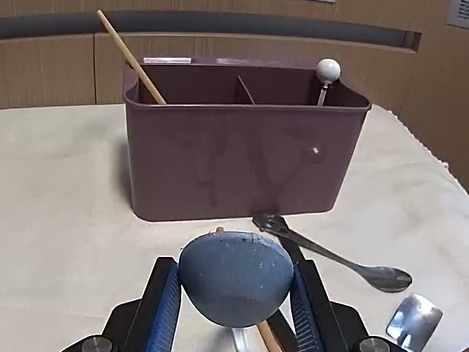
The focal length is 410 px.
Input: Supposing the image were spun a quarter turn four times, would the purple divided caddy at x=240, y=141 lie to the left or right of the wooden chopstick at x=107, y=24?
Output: Right.
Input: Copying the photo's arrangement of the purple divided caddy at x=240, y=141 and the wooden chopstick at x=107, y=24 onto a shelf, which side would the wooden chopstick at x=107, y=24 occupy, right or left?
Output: Left.
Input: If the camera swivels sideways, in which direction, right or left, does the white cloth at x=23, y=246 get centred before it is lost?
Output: Left.
